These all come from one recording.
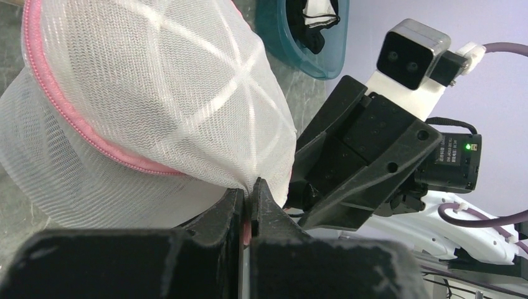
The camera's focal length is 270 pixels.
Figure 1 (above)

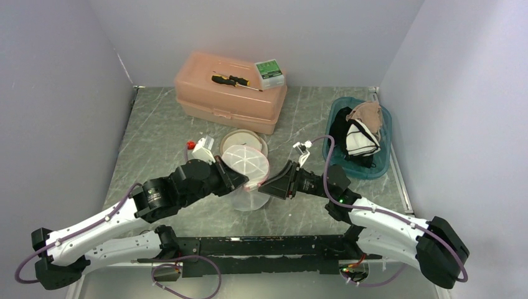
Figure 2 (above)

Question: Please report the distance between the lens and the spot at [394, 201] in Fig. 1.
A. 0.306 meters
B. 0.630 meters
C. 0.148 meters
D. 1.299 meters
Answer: A.

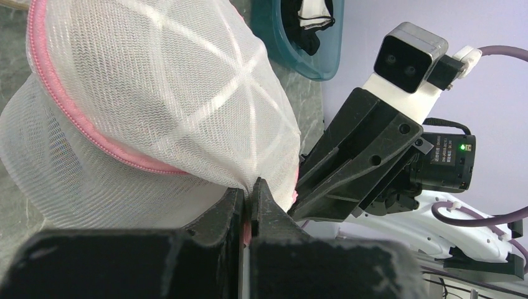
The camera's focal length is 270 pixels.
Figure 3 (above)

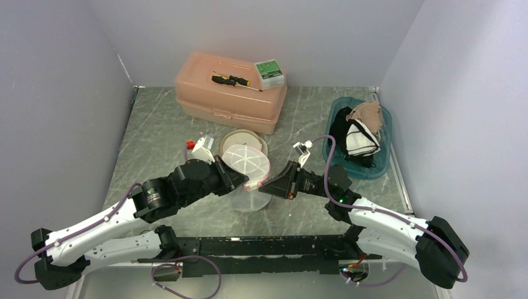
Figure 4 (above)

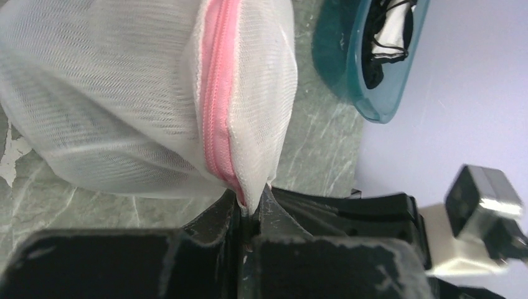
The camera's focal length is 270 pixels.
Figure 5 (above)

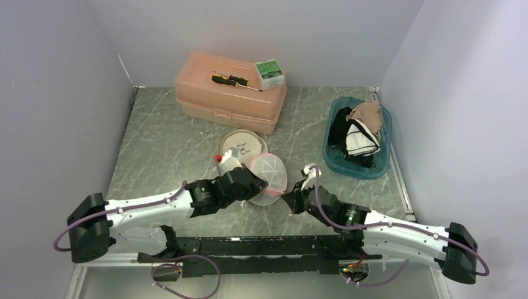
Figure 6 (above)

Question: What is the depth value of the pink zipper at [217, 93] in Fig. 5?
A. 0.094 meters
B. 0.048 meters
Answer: A.

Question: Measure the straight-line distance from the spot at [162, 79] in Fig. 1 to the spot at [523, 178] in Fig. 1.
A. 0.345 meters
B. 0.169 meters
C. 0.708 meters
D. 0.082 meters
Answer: C.

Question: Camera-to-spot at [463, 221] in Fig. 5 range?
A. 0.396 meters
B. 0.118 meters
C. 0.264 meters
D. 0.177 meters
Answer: D.

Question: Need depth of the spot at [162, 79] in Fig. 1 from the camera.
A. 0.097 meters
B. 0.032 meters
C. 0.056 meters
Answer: A.

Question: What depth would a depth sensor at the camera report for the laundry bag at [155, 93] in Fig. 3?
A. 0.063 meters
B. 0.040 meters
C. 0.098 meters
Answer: C.

